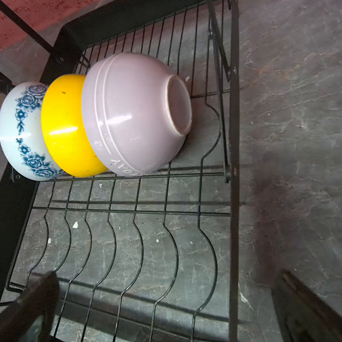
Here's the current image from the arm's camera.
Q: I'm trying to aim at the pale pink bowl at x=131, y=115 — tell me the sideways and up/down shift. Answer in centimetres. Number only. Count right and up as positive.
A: -2.2, +3.9
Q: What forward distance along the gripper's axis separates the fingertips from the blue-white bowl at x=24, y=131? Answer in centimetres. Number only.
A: 15.8
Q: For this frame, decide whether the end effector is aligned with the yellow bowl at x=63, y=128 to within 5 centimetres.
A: No
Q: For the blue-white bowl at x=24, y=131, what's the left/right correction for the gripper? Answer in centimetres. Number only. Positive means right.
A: -14.3
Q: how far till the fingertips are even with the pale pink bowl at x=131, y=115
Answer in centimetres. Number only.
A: 10.8
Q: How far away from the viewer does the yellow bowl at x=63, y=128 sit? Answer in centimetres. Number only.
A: 20.7
